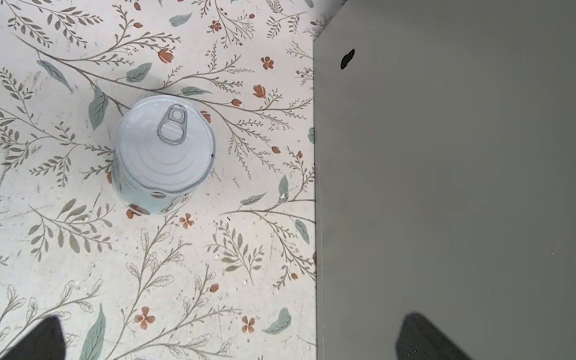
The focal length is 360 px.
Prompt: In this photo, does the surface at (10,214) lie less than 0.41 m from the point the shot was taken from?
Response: yep

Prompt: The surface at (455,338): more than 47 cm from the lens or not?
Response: nope

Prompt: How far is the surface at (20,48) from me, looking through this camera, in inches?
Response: roughly 10.9 in

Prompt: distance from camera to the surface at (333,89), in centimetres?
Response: roughly 38.0 cm

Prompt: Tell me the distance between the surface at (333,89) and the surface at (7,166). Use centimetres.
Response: roughly 30.5 cm

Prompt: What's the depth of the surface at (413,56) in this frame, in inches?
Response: roughly 11.1 in

